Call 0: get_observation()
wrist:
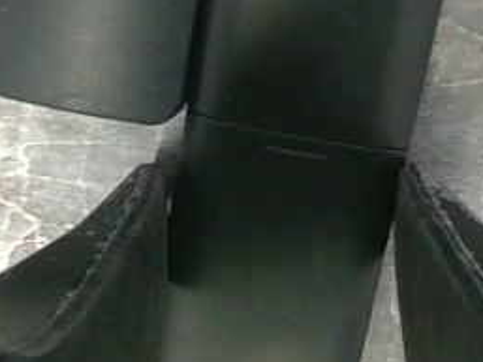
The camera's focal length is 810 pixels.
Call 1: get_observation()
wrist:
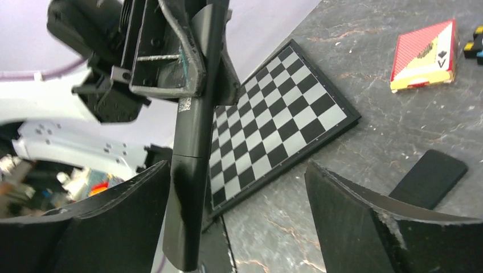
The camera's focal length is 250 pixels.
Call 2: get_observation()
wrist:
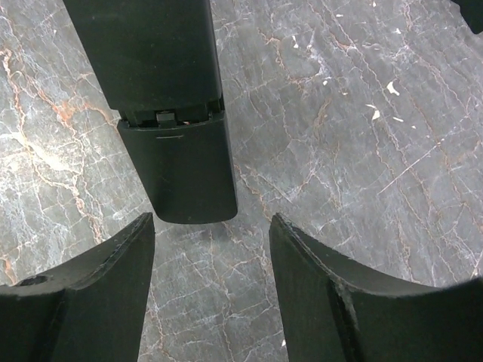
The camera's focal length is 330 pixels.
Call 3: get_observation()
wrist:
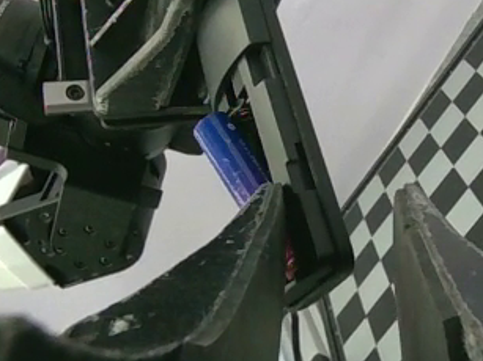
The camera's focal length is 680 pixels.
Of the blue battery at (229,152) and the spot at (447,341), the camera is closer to the spot at (447,341).
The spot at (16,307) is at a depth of 32 inches.
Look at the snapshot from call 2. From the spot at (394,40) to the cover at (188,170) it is 8 inches.
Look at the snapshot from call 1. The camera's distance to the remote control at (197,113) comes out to 5 inches.
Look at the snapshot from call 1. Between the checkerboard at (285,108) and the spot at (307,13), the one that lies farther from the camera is the spot at (307,13).
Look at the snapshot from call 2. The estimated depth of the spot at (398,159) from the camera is 9 inches.
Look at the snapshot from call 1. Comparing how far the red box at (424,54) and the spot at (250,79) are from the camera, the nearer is the red box at (424,54).
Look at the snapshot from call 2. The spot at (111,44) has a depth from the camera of 3 inches.
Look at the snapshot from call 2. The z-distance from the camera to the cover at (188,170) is 5 inches.
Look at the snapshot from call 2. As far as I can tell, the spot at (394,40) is 10 inches from the camera.
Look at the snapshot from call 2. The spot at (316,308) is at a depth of 3 inches.
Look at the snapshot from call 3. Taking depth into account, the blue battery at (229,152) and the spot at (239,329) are 3 inches apart.
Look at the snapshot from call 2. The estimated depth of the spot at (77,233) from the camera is 7 inches.
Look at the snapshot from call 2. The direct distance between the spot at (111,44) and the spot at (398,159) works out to 8 inches.
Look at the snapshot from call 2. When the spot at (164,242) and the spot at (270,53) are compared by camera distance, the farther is the spot at (270,53).
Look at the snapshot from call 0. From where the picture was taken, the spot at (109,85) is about 5 inches away.
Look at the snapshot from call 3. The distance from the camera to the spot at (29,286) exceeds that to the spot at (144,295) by 12 inches.
